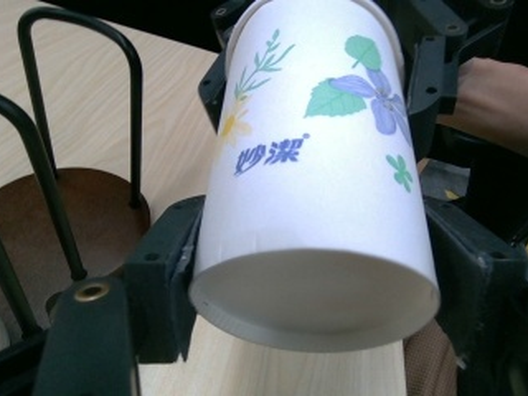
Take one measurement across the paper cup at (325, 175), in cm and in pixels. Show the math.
Physical size ~ 4.2 cm
Opposite edges: (212, 175), (416, 175)
Size in pixels = 416 - 212 = 204 px
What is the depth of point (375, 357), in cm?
22.2
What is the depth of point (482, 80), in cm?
26.6
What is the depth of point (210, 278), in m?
0.066
